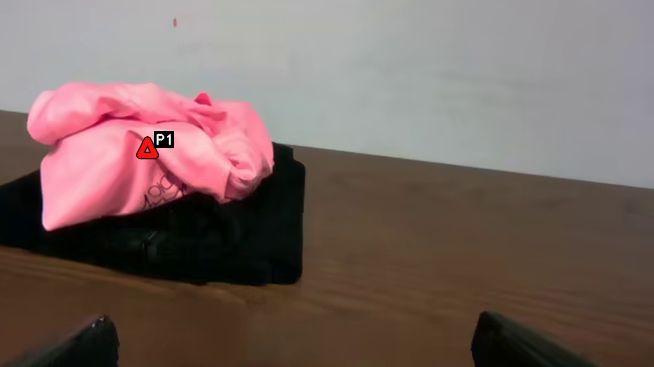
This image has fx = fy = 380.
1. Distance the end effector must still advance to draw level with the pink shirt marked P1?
0.199m
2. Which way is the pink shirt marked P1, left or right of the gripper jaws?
left
